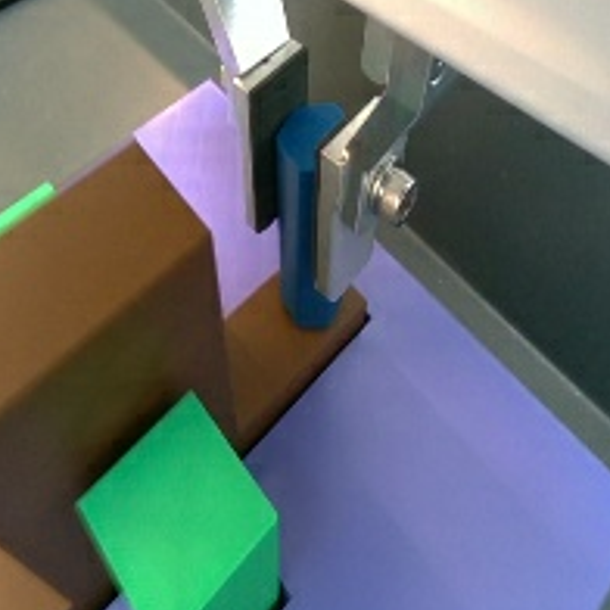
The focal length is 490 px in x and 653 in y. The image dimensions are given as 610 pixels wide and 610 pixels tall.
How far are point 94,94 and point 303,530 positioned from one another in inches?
10.85

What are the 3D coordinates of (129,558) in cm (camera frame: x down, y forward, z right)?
(3.7, 9.1, -3.4)

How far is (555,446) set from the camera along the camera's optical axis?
16.4 centimetres

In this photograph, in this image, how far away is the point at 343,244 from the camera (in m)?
0.13

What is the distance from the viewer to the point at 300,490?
0.15m

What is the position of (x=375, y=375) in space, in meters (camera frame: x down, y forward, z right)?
(0.019, 0.174, 0.025)

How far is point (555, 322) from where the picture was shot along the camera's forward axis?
9.33 inches

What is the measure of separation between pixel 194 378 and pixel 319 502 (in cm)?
5.9

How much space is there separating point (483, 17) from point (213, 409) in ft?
0.30

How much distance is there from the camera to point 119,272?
9.1 centimetres

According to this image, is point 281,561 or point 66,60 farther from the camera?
point 66,60

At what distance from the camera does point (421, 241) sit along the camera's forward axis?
10.87 inches

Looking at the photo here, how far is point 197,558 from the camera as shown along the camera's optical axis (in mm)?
91

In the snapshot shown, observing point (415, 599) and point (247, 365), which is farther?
point (247, 365)

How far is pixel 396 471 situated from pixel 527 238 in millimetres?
126

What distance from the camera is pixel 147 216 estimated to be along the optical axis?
0.10 m

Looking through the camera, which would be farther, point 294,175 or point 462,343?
point 462,343
